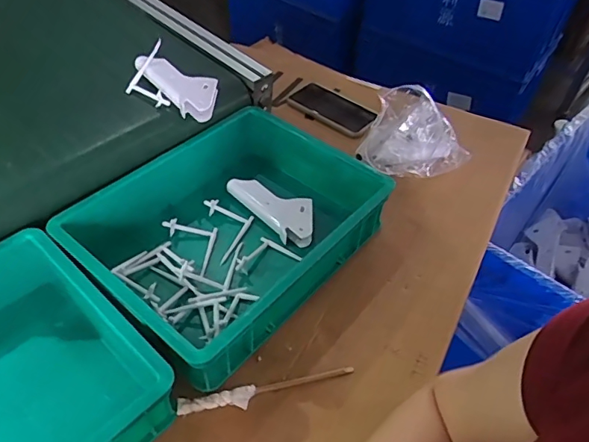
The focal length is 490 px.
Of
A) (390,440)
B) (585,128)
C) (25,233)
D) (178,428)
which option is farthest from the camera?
(585,128)

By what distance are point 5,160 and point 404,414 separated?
1.683 ft

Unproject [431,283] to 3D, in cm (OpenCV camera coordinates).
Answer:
(17.3, 7.9, 61.4)

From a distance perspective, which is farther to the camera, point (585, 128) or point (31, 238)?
point (585, 128)

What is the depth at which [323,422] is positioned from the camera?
1.625 feet

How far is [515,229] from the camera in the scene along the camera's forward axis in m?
0.970

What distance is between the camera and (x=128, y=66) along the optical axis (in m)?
0.700

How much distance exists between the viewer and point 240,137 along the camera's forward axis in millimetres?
718

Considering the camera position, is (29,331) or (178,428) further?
(29,331)

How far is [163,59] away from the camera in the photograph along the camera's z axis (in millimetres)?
687

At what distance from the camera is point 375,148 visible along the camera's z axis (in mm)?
737

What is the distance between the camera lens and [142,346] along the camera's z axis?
45.7 centimetres

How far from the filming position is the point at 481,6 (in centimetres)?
167.6

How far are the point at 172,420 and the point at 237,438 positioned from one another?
0.066 meters

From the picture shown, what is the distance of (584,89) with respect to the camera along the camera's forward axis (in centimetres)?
247.0

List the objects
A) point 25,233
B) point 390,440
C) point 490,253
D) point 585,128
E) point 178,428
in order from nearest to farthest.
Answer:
point 390,440, point 178,428, point 25,233, point 490,253, point 585,128

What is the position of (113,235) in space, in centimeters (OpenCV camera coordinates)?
(-22.4, 1.8, 60.1)

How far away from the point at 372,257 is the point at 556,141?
454mm

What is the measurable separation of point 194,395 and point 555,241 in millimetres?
811

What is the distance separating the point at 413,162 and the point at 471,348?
332 mm

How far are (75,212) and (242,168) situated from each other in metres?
0.254

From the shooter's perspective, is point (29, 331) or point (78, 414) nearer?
point (78, 414)

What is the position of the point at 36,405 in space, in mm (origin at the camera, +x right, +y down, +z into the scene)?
(-260, 186, 490)
